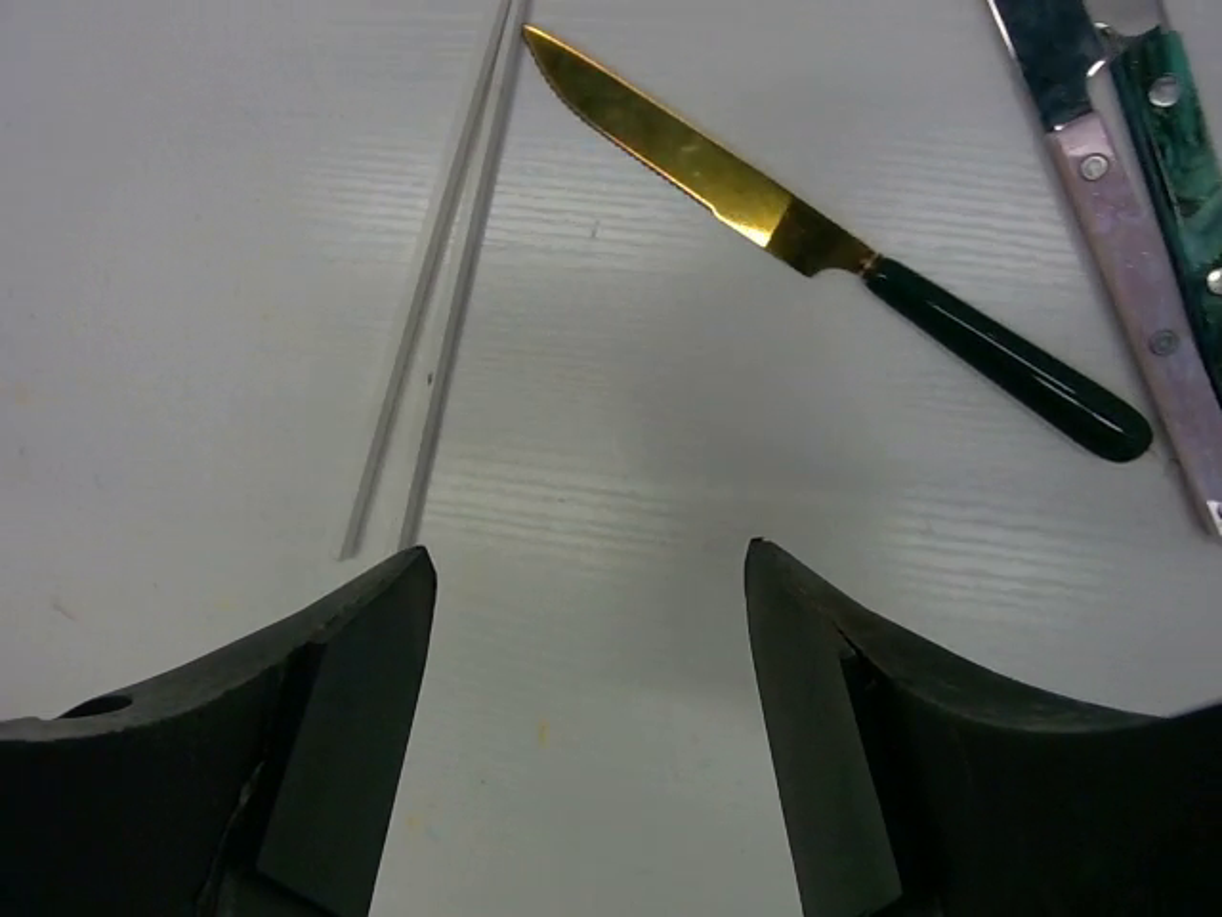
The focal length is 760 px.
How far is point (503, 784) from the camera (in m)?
0.266
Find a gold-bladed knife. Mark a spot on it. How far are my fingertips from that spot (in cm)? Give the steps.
Where the fingertips would meet: pixel (588, 562), depth ≈ 14.9 cm
Gold-bladed knife: pixel (745, 199), depth ≈ 20.4 cm
Forward = object depth - fingertip depth = 20.4 - 14.9 = 5.5 cm
Right of the fingertips ≈ 4.1 cm
Down from the fingertips ≈ -9.1 cm
Straight-line distance = sqrt(forward^2 + right^2 + down^2) = sqrt(5.5^2 + 4.1^2 + (-9.1)^2) = 11.4 cm
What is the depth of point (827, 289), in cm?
20.4
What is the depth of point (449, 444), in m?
0.241
